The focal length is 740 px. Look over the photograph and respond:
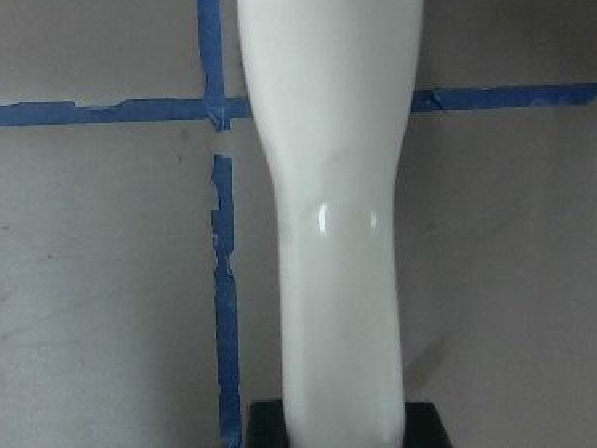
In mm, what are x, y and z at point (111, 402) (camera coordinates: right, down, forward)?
(-87, 83, 348)

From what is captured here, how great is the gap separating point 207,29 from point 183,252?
102 millimetres

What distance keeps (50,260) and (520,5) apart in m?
0.248

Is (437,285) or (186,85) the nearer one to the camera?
(186,85)

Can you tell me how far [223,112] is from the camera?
13.26 inches

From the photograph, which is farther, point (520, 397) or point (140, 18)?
point (520, 397)

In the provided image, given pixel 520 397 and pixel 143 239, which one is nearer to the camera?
pixel 143 239

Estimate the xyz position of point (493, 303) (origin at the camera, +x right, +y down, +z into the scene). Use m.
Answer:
(0.094, 0.038, 0.363)

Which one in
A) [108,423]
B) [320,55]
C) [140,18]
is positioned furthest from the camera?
[108,423]

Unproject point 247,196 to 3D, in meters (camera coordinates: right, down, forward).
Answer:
(-0.024, -0.013, 0.343)

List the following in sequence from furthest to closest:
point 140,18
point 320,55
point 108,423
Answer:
point 108,423 → point 140,18 → point 320,55

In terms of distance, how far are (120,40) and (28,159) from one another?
0.222ft

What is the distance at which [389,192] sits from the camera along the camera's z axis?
0.146 meters

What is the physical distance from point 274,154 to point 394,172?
0.079ft

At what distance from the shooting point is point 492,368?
0.367 metres

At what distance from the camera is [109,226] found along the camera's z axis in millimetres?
338

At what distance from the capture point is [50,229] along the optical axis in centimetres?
33.5

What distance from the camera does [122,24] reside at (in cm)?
32.7

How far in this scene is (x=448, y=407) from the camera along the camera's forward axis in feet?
1.202

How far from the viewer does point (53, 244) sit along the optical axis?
336 mm

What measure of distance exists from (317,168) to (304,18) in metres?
0.028

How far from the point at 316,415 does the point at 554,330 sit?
0.847 ft

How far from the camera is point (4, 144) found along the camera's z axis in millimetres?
328
